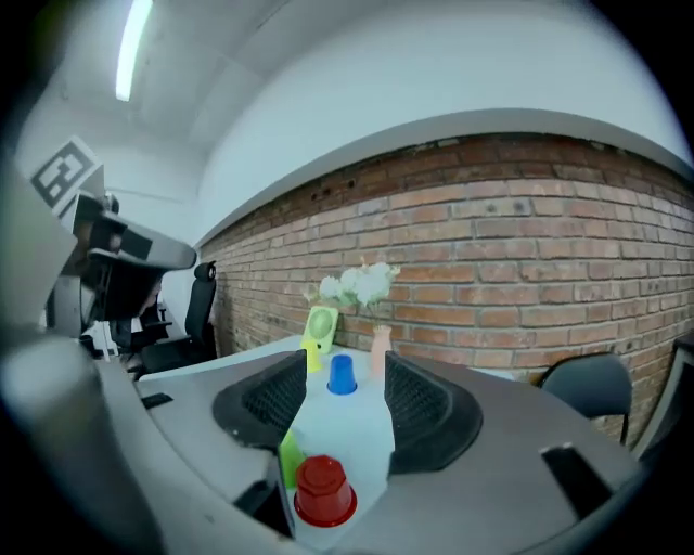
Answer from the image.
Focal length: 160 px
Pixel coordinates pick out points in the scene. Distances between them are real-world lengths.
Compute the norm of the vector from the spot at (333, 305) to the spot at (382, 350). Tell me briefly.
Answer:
0.276 m
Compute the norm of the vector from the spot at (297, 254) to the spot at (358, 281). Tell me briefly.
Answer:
0.465 m
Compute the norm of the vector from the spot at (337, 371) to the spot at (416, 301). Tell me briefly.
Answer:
0.291 m
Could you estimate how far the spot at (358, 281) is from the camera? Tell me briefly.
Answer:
0.357 m, roughly.
